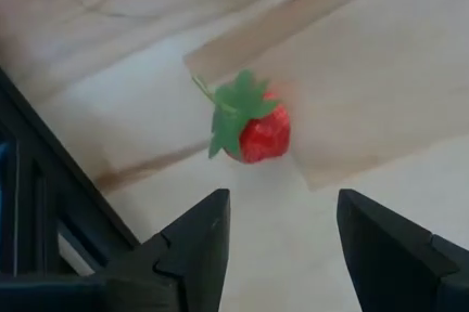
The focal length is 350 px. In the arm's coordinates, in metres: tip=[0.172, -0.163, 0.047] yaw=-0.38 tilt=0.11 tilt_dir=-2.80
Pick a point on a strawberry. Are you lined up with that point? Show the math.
Strawberry: at (250, 114)
Spot straight below the gripper: (291, 135)
Gap right in the image ≈ -0.018 m
Gap up in the image ≈ 0.012 m
Image right, in the arm's axes = (cos(yaw), sin(yaw)) = (cos(-0.38), sin(-0.38)) = (0.929, -0.371)
Image up, in the arm's axes = (-sin(yaw), cos(yaw)) = (0.371, 0.929)
Move = gap right * image right + gap up * image up = -0.018 * (0.929, -0.371) + 0.012 * (0.371, 0.929) = (-0.012, 0.018) m
New position = tip + move = (0.172, -0.163) + (-0.012, 0.018) = (0.160, -0.145) m
Distance to move = sqrt((-0.012)^2 + 0.018^2) = 0.022 m
Lined up (within 0.02 m)? 0.022 >= 0.02, so no
